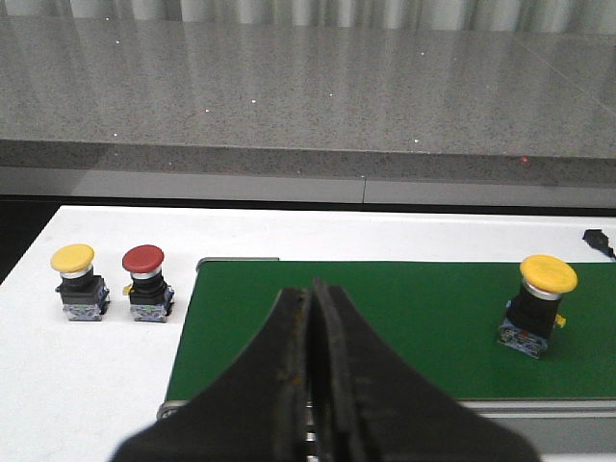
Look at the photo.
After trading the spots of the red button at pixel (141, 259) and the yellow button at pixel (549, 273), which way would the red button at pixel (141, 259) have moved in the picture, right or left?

right

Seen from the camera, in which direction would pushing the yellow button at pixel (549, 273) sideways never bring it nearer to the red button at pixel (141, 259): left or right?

right

